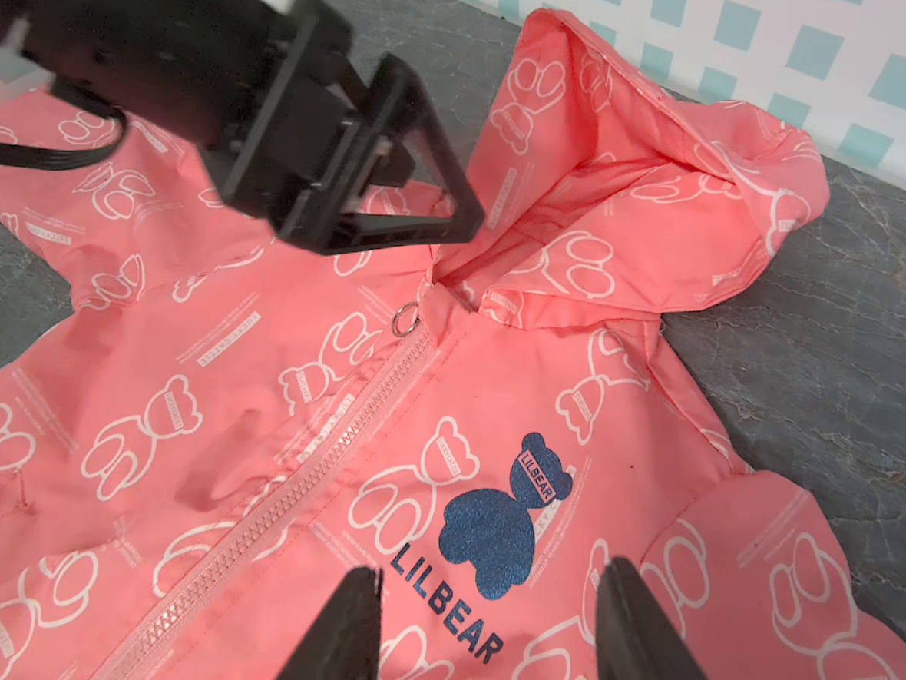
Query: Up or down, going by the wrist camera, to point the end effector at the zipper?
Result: down
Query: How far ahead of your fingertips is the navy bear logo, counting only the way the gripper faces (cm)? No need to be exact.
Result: 11
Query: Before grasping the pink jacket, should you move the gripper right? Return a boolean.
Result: false
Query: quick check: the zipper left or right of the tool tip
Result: left
